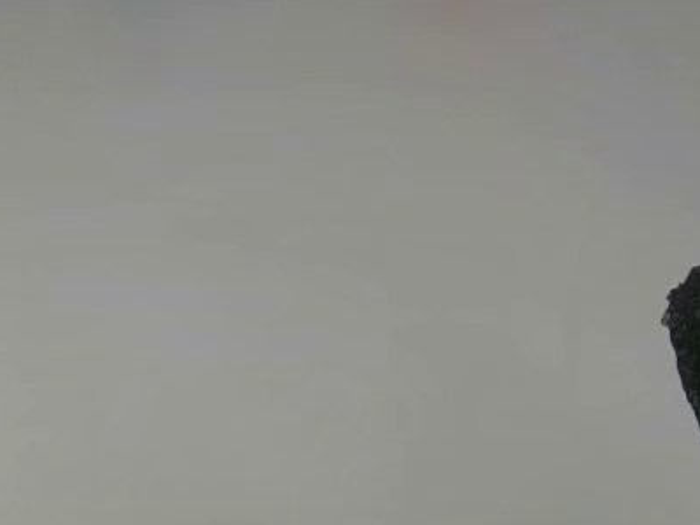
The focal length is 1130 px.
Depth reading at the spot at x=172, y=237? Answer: ~35.6 cm
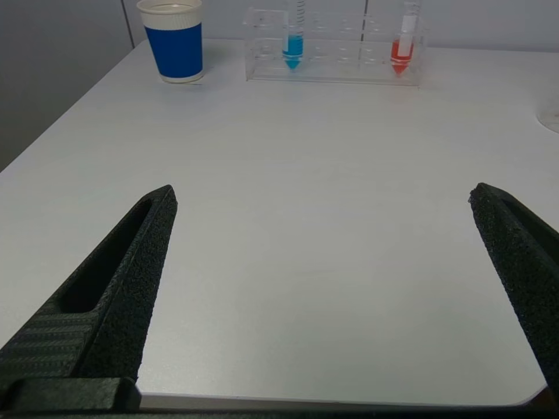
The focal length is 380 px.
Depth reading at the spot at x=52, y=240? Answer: ~30.0 cm
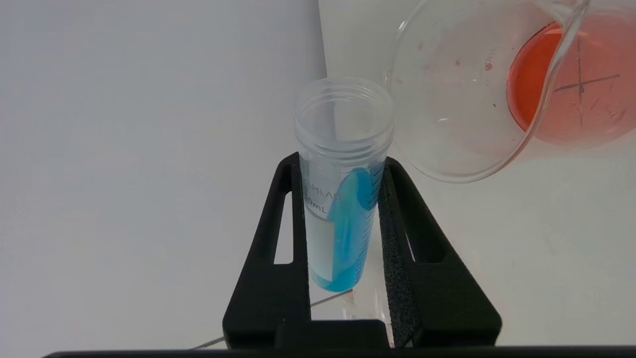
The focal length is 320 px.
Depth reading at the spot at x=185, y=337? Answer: ~34.5 cm
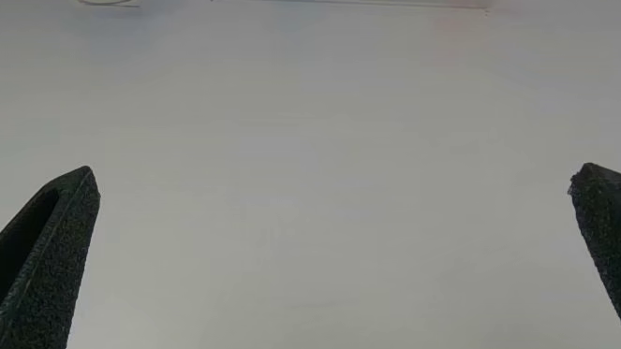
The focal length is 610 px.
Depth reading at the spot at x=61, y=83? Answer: ~41.0 cm
